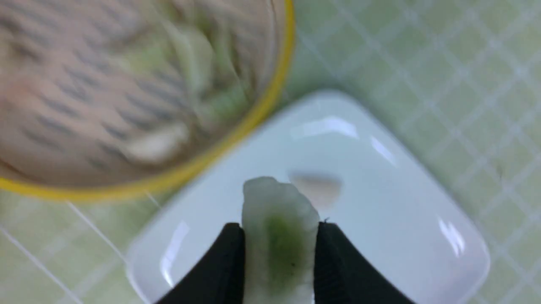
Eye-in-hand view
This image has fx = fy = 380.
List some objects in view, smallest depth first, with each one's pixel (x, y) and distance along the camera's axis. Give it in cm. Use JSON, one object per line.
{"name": "beige food piece", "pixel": [9, 59], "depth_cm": 26.0}
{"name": "yellow rimmed basket", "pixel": [63, 121], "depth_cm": 28.7}
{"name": "beige food piece", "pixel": [323, 191], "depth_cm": 32.3}
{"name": "white plate", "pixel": [394, 213], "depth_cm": 34.2}

